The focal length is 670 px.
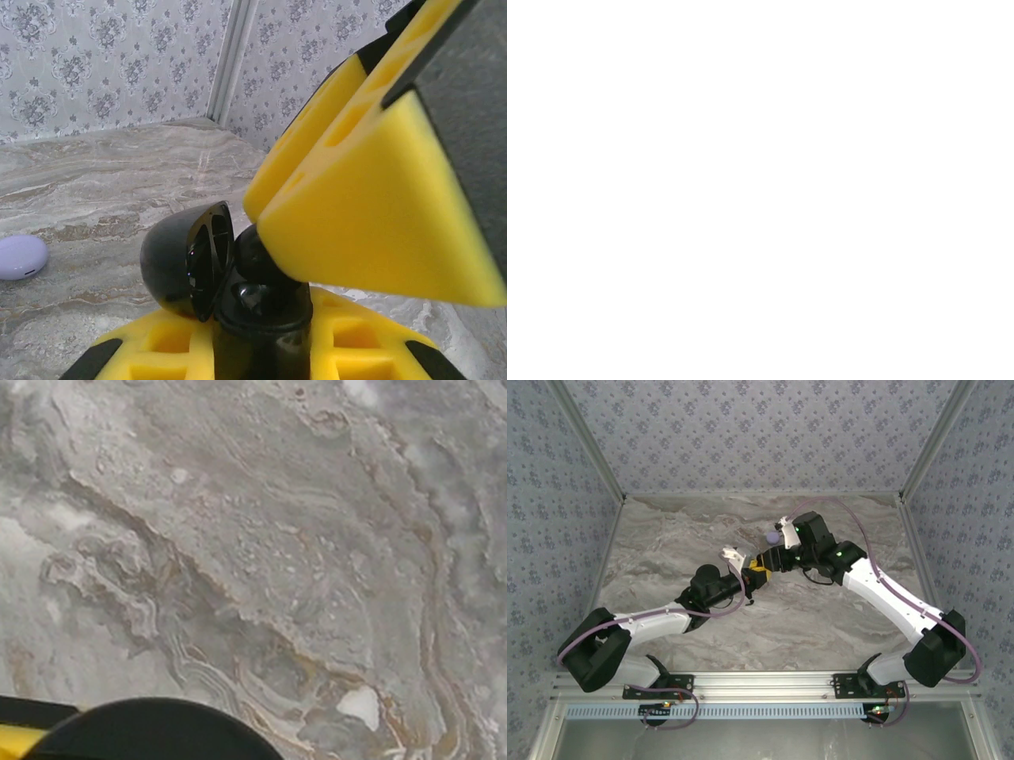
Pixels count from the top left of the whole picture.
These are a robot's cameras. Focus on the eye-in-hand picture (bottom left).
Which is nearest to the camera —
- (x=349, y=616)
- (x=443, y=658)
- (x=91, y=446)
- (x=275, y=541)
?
(x=443, y=658)

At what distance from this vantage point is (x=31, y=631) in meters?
0.41

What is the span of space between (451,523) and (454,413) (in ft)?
0.20

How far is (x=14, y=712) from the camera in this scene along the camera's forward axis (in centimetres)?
12.3

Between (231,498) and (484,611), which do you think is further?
(231,498)

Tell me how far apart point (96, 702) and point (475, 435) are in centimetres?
24.9

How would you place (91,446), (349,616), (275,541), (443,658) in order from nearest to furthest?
(443,658)
(349,616)
(275,541)
(91,446)

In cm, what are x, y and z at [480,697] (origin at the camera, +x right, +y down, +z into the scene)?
(10.1, 5.8, 30.9)

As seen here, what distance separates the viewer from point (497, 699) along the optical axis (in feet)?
1.00

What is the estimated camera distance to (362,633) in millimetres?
338

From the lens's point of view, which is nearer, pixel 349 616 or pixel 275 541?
pixel 349 616

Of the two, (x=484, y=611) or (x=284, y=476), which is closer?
(x=484, y=611)

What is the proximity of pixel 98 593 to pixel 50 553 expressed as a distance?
5.2 centimetres

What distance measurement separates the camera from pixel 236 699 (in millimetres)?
348

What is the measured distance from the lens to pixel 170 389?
1.446 feet

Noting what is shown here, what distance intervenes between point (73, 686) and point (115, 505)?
4.65 inches

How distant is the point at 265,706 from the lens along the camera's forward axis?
341 millimetres

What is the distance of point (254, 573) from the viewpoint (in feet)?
1.22

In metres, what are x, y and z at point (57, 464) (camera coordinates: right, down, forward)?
(-0.136, -0.073, 0.454)

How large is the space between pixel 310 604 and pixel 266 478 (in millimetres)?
82

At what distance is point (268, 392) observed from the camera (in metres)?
0.41

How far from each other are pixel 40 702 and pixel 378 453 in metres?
0.28

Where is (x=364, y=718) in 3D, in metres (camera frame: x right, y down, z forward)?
(0.052, 0.071, 0.323)
